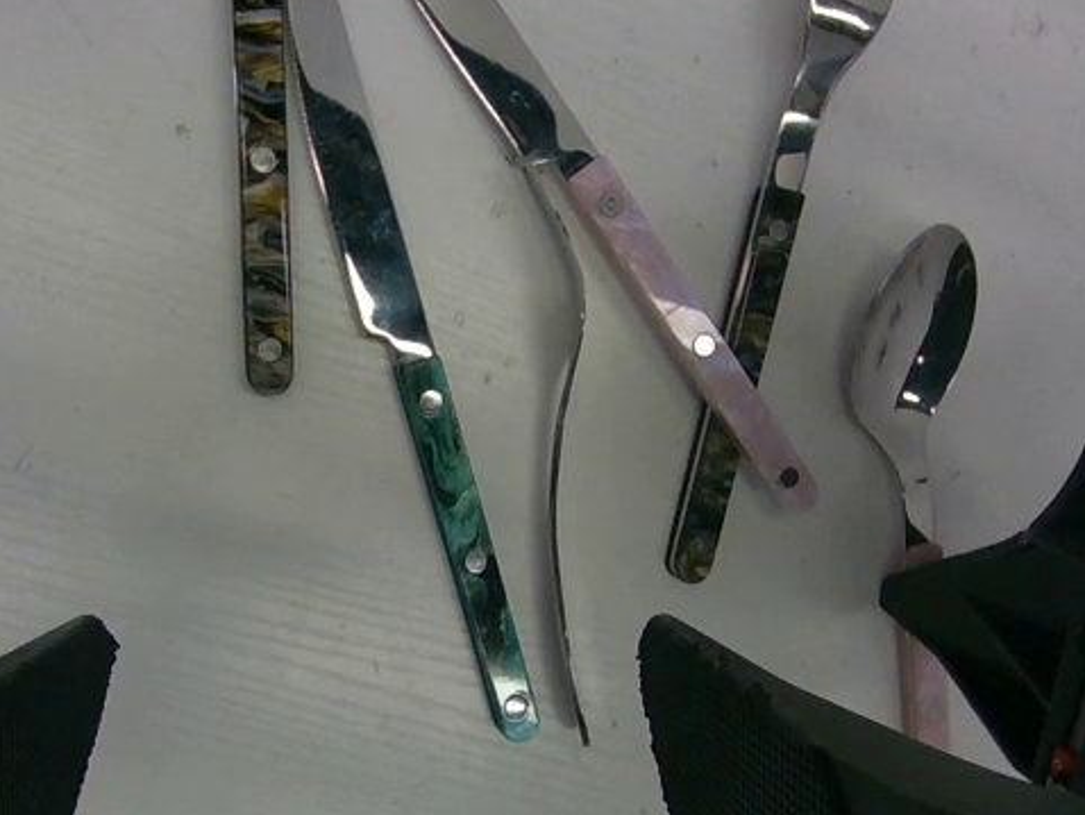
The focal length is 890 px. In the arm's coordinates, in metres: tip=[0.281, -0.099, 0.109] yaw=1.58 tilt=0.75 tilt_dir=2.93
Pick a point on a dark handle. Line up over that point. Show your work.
Dark handle: at (264, 209)
Going straight down, the gripper lands at: (303, 580)
Offset right in the image ≈ -0.011 m
Offset up in the image ≈ 0.095 m
Image right, in the arm's axes = (cos(yaw), sin(yaw)) = (cos(1.58), sin(1.58)) = (-0.009, 1.000)
Image up, in the arm's axes = (-sin(yaw), cos(yaw)) = (-1.000, -0.009)
Move = offset right * image right + offset up * image up = -0.011 * (-0.009, 1.000) + 0.095 * (-1.000, -0.009) = (-0.095, -0.012) m
Goal = tip + move = (0.281, -0.099) + (-0.095, -0.012) = (0.186, -0.111) m
Distance to move = sqrt((-0.095)^2 + (-0.012)^2) = 0.096 m
Lined up before the move (within 0.02 m)? 0.096 >= 0.02, so no
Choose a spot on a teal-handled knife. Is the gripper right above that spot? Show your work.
Teal-handled knife: at (455, 493)
Going straight down, the gripper lands at: (303, 580)
Offset right in the image ≈ 0.041 m
Offset up in the image ≈ 0.024 m
Image right, in the arm's axes = (cos(yaw), sin(yaw)) = (cos(1.58), sin(1.58)) = (-0.009, 1.000)
Image up, in the arm's axes = (-sin(yaw), cos(yaw)) = (-1.000, -0.009)
Move = offset right * image right + offset up * image up = 0.041 * (-0.009, 1.000) + 0.024 * (-1.000, -0.009) = (-0.024, 0.041) m
Goal = tip + move = (0.281, -0.099) + (-0.024, 0.041) = (0.257, -0.058) m
Distance to move = sqrt((-0.024)^2 + 0.041^2) = 0.048 m
Lined up (within 0.02 m)? 0.048 >= 0.02, so no
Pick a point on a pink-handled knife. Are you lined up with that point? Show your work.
Pink-handled knife: at (693, 357)
Going straight down, the gripper lands at: (303, 580)
Offset right in the image ≈ 0.106 m
Offset up in the image ≈ 0.062 m
Image right, in the arm's axes = (cos(yaw), sin(yaw)) = (cos(1.58), sin(1.58)) = (-0.009, 1.000)
Image up, in the arm's axes = (-sin(yaw), cos(yaw)) = (-1.000, -0.009)
Move = offset right * image right + offset up * image up = 0.106 * (-0.009, 1.000) + 0.062 * (-1.000, -0.009) = (-0.063, 0.105) m
Goal = tip + move = (0.281, -0.099) + (-0.063, 0.105) = (0.218, 0.006) m
Distance to move = sqrt((-0.063)^2 + 0.105^2) = 0.122 m
Lined up (within 0.02 m)? 0.122 >= 0.02, so no
